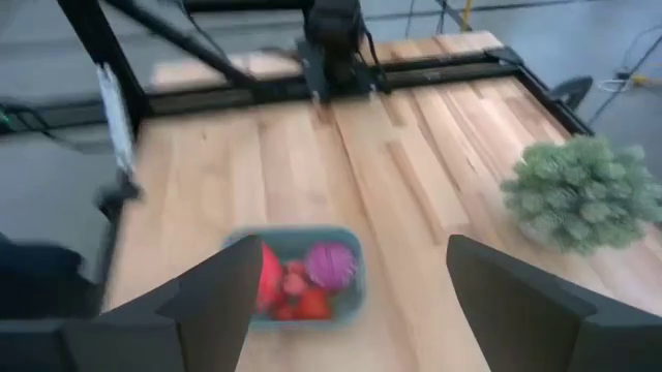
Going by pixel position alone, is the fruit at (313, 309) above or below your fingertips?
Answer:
below
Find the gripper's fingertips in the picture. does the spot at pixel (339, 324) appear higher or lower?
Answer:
lower
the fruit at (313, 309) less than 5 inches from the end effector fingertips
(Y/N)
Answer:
N
